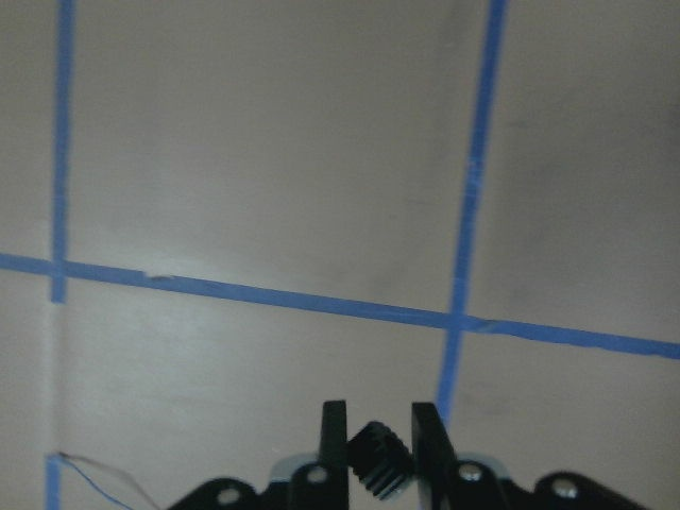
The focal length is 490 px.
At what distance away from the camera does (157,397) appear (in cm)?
31.6

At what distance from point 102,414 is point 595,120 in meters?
0.351

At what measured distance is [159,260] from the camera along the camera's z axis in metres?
0.303

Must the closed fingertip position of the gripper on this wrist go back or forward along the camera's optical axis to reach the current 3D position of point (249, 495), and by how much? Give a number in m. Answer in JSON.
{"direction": "back", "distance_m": 0.054}

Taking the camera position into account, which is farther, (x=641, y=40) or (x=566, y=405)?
(x=566, y=405)

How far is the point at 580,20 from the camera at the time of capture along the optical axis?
27.3 cm

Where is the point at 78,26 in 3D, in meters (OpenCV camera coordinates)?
(-0.152, -0.132, 0.284)

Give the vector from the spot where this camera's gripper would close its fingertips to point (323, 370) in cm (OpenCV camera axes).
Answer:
(-2.3, 1.4, 14.9)

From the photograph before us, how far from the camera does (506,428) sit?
310 mm

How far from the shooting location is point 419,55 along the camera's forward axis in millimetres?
279

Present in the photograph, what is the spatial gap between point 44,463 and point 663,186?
16.74 inches

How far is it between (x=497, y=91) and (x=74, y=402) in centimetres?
32.4

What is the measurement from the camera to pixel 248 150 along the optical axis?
0.953ft

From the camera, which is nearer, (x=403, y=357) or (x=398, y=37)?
(x=398, y=37)

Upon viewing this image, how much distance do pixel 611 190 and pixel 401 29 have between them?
0.500 ft

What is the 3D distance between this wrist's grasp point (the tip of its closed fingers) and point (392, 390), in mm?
153

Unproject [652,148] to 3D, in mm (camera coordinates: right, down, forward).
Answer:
(178, -61, 281)

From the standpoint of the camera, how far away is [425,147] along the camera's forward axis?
0.939 feet

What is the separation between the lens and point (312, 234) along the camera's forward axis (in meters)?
0.297

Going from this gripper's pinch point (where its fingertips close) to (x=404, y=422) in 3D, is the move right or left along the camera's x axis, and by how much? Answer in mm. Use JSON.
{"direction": "right", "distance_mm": 27}

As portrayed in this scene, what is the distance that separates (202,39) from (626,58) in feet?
0.785

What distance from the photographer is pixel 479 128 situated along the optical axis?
0.284 meters

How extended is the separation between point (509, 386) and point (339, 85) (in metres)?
0.208

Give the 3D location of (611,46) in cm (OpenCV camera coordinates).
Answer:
(15.0, -11.6, 27.4)
